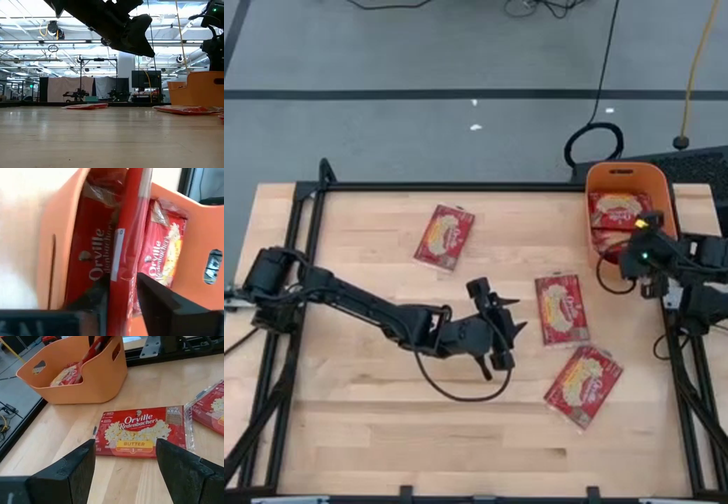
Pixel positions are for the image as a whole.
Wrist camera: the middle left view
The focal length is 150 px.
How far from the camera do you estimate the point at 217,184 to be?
89.51 inches

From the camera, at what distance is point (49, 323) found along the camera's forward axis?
0.036 m

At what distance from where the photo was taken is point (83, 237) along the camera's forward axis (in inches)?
5.15

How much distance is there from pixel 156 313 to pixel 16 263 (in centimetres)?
14.4

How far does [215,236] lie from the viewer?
0.797 feet

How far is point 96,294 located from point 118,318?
0.091 ft

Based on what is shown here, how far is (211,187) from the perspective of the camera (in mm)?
2203

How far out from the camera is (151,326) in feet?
0.261

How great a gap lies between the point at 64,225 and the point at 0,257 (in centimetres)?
10.4

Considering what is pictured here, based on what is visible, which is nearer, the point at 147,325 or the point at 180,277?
the point at 147,325

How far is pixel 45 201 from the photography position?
157 mm

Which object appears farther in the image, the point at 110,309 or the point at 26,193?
the point at 26,193

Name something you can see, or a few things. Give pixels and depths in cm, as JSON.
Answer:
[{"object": "flat red popcorn packet", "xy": [128, 220], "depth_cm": 8.6}]

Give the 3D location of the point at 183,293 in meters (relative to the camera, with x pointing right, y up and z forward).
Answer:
(0.127, -0.075, 0.272)

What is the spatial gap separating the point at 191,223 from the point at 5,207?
0.836ft

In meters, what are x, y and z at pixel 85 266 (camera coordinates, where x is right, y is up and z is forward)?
(-0.024, -0.013, 0.135)

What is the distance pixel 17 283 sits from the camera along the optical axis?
0.155 metres

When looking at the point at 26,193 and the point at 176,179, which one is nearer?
the point at 26,193
